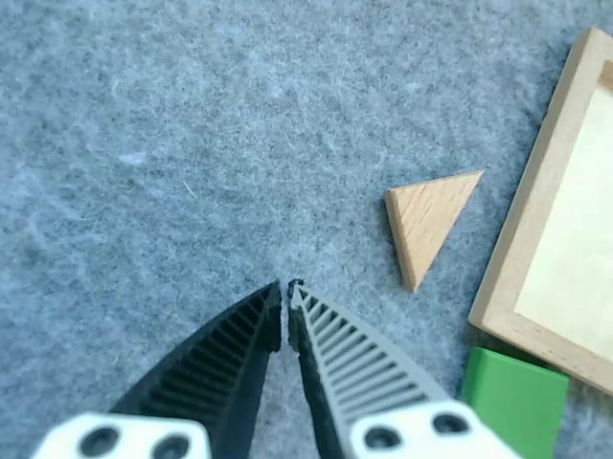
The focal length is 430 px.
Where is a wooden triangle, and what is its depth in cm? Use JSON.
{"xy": [424, 209], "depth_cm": 14.0}
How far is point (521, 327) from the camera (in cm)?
14.2
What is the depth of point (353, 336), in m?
0.100
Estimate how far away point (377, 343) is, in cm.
9.7
